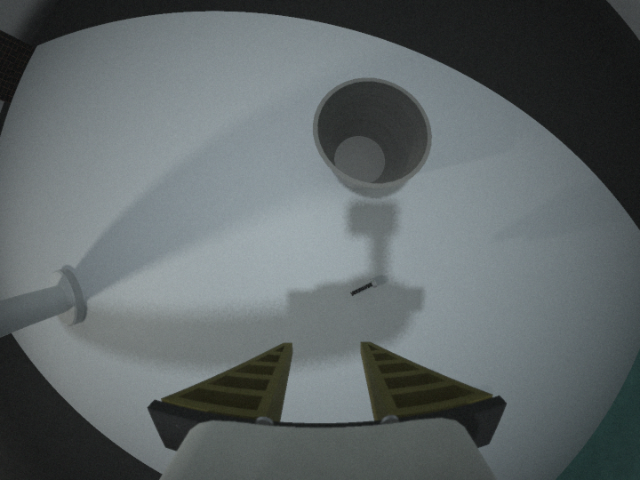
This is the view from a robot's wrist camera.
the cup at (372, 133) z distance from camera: 21.9 centimeters
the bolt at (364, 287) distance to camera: 23.6 centimeters
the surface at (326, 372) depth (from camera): 25.0 centimeters
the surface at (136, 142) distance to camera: 24.3 centimeters
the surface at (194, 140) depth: 24.0 centimeters
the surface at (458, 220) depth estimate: 23.5 centimeters
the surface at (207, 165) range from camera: 24.1 centimeters
